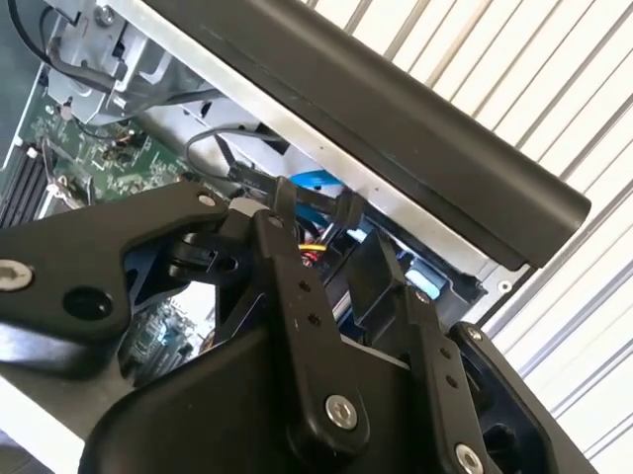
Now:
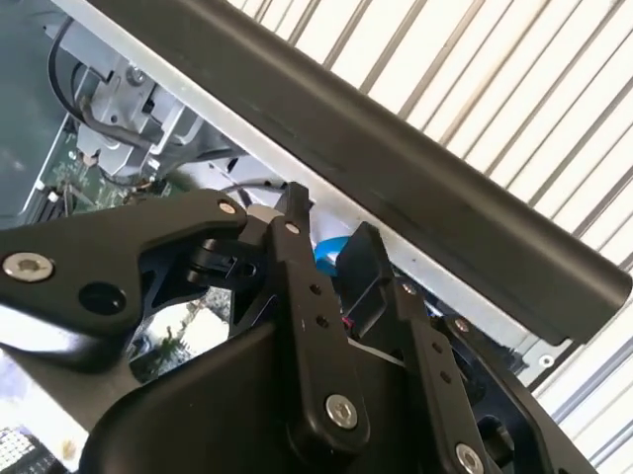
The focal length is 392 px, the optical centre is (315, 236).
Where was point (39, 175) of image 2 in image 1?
[16, 131]
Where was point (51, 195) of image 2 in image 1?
[30, 150]
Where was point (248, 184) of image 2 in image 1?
[222, 128]
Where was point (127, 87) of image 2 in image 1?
[95, 29]
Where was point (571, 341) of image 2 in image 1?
[529, 265]
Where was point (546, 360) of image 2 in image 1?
[504, 286]
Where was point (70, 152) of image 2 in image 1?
[47, 107]
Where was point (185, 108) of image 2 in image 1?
[151, 43]
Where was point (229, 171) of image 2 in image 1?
[203, 116]
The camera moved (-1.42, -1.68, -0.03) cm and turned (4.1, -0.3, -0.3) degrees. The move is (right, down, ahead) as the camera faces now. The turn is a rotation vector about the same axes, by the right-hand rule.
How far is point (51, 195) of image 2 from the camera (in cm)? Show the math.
Same point in image 1: (30, 150)
Lens distortion: small
Corrected for the turn = (30, 150) rotated by (-4.1, 0.3, 0.3) degrees = (37, 178)
Shift in y = 178 - 195 = -17 px
Pixels from centre = 178 - 236 = -58 px
Depth = (focal length * move down - pixels from centre * move ahead) / shift = (392 * (-1.68) - (-58) * (-0.03)) / (-17) = (-658.56 - 1.74) / (-17) = -660.3 / (-17) = 38.8 cm
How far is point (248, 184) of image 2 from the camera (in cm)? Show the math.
Same point in image 1: (222, 128)
Lens distortion: small
Corrected for the turn = (222, 128) rotated by (-4.1, 0.3, 0.3) degrees = (226, 157)
Shift in y = 157 - 184 = -27 px
Pixels from centre = 157 - 236 = -79 px
Depth = (focal length * move down - pixels from centre * move ahead) / shift = (392 * (-1.68) - (-79) * (-0.03)) / (-27) = (-658.56 - 2.37) / (-27) = -660.93 / (-27) = 24.5 cm
